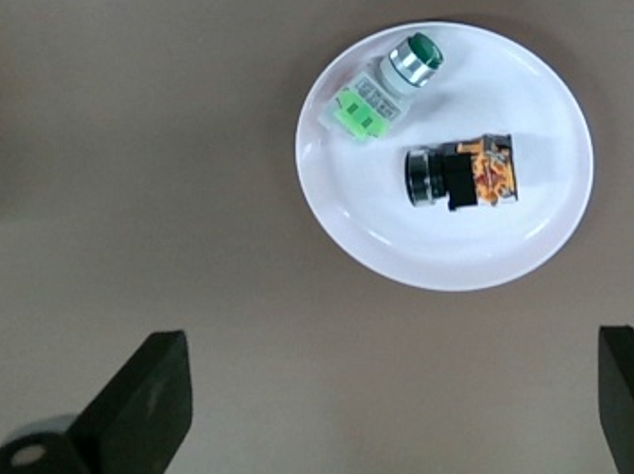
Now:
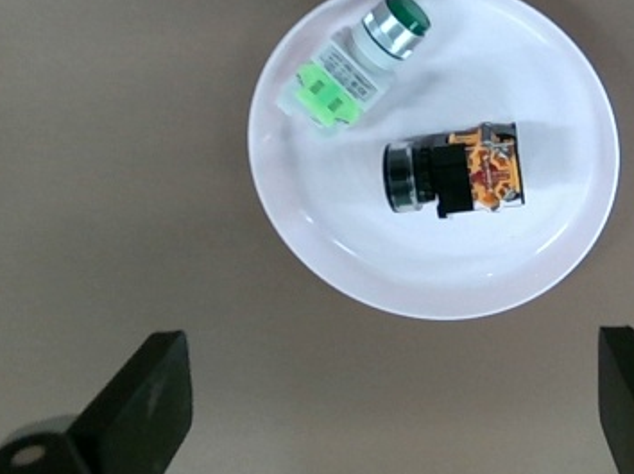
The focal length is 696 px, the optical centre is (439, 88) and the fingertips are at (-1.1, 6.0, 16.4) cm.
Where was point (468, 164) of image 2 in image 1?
[473, 169]
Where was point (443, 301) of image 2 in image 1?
[451, 275]
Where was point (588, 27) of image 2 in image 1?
[569, 57]
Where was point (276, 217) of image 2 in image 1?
[317, 209]
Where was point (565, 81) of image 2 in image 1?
[550, 102]
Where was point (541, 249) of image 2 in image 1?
[532, 234]
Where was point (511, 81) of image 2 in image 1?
[507, 101]
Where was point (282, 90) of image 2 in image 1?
[323, 109]
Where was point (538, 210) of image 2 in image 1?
[529, 203]
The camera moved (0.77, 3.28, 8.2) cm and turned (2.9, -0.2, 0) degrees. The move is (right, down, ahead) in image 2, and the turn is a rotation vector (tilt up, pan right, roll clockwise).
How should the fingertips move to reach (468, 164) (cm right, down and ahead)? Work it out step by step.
Match in image 1: (473, 169)
Lens distortion: small
With the camera's turn undone = (473, 169) rotated by (-2.9, 0.2, 0) degrees = (476, 205)
Parallax in y = 205 - 164 = 41 px
Pixels from centre = 205 - 88 = 117 px
Depth = (focal length * move down - pixels from centre * move ahead) / parallax = (696 * 3.28 - 117 * 8.2) / 41 = (2282.88 - 959.4) / 41 = 1323.48 / 41 = 32.3 cm
Right of the camera = (x - centre x) * depth / focal length = (468 - 439) * 32.3 / 696 = 1.3 cm
Down from the camera = (y - centre y) * depth / focal length = (164 - 88) * 32.3 / 696 = 3.5 cm
From the fingertips = (right, down, depth) - fingertips = (1.3, 3.5, 32.3) - (-1.1, 6.0, 16.4) = (2.4, -2.5, 15.9) cm
Is that point where the fingertips would close? no
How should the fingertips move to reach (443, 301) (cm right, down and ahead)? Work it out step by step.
Match in image 1: (451, 275)
Lens distortion: small, but there's too little parallax to triangulate reliably
Depth by eye ~ 37.5 cm
Right of the camera = (x - centre x) * depth / focal length = (443 - 439) * 37.5 / 696 = 0.2 cm
Down from the camera = (y - centre y) * depth / focal length = (301 - 88) * 37.5 / 696 = 11.5 cm
From the fingertips = (right, down, depth) - fingertips = (0.2, 11.5, 37.5) - (-1.1, 6.0, 16.4) = (1.3, 5.5, 21.1) cm
Is that point where the fingertips would close? no
